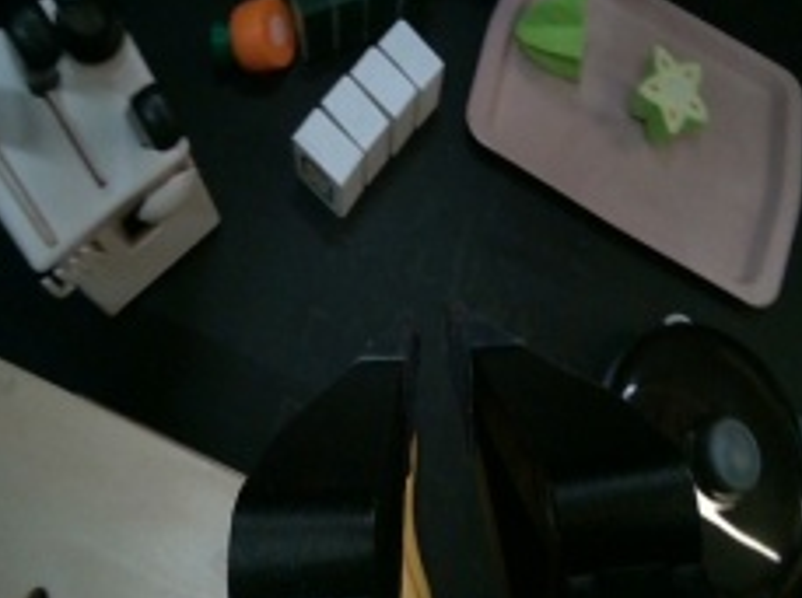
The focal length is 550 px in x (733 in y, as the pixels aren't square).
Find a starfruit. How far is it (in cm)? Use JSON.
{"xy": [670, 96], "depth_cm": 33.1}
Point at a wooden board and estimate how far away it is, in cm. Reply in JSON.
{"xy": [113, 550], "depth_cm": 17.7}
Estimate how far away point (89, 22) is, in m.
0.181
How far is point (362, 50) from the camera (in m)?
0.359
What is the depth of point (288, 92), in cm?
34.6
